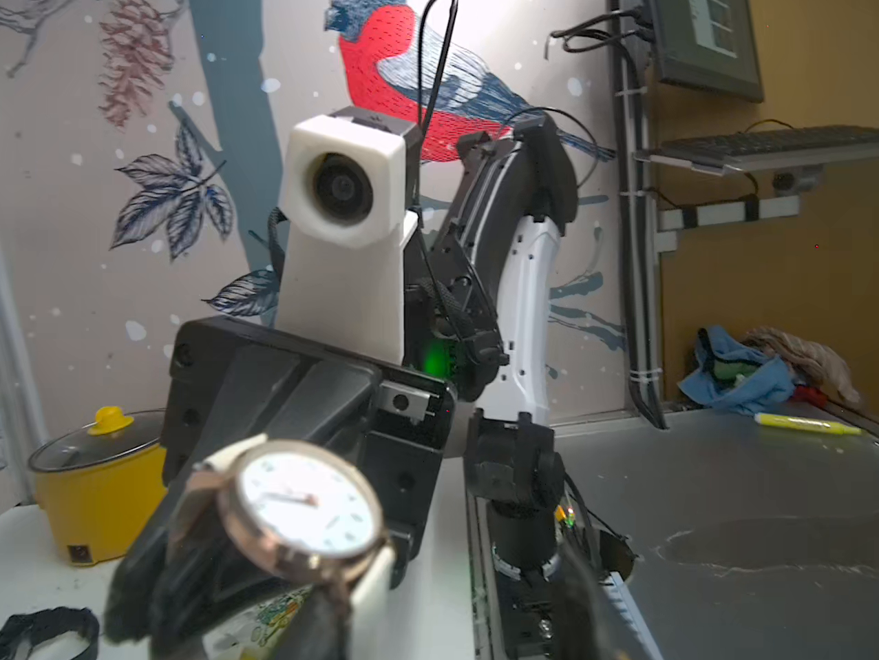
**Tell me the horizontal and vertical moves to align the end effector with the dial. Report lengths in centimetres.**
left 2.7 cm / up 1.9 cm

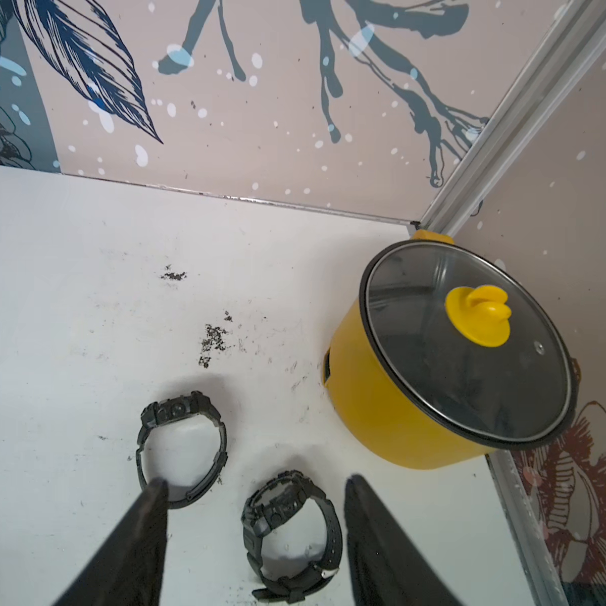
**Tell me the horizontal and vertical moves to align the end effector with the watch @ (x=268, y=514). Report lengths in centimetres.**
right 0.6 cm / down 14.9 cm

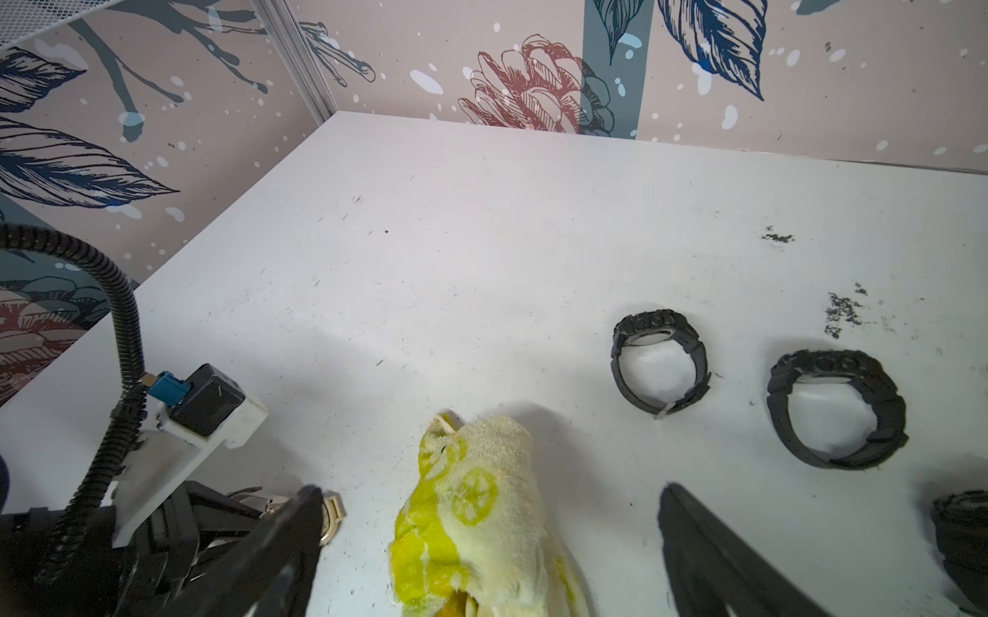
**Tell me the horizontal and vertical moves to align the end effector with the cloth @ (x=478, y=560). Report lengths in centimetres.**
left 0.8 cm / down 11.5 cm

